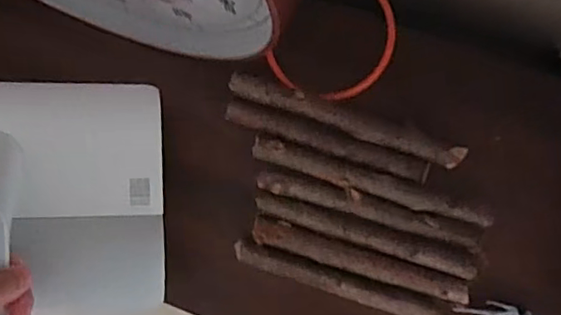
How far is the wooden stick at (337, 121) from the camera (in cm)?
47.1
